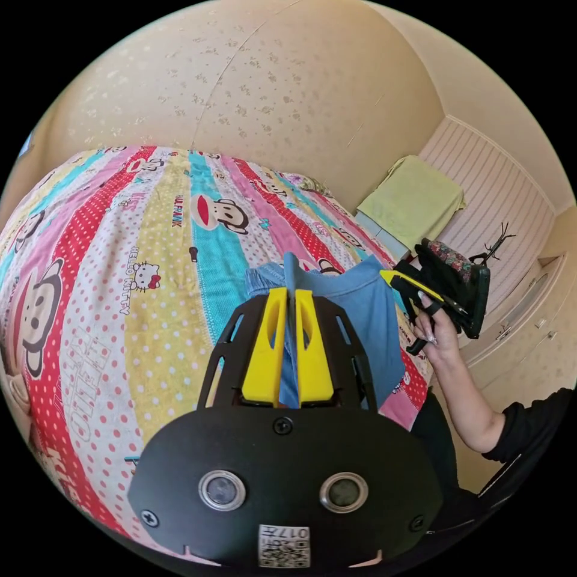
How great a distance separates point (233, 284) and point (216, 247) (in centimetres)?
12.8

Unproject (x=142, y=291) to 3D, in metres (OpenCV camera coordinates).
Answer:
(-0.258, -0.007, 0.228)

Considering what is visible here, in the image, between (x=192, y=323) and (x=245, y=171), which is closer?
(x=192, y=323)

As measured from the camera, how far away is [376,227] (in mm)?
2307

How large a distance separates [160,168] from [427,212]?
114.09 inches

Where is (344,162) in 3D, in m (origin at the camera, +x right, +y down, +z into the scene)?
(0.676, -1.663, 1.685)

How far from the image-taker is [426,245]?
0.674m

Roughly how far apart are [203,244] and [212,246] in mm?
24

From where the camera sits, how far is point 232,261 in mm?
396

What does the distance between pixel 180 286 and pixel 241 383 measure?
0.936 ft

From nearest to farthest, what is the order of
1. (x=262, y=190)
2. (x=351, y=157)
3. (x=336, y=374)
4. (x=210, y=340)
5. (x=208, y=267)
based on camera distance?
(x=336, y=374)
(x=210, y=340)
(x=208, y=267)
(x=262, y=190)
(x=351, y=157)

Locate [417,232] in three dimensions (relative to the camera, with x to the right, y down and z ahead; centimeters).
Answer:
(177.4, -87.4, 187.6)

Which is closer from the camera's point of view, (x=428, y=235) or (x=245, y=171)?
(x=245, y=171)

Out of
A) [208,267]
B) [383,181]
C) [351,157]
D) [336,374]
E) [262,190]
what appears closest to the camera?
[336,374]

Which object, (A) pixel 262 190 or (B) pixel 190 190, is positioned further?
(A) pixel 262 190

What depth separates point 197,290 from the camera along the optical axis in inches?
11.61

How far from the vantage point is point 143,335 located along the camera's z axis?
19.3 centimetres

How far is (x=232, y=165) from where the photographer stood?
40.49 inches

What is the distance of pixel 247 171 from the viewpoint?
1.053m

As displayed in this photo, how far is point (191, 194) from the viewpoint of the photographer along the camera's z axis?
0.492 meters

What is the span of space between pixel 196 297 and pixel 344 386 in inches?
11.62

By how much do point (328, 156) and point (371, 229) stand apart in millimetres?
1287

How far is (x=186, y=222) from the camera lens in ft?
1.274
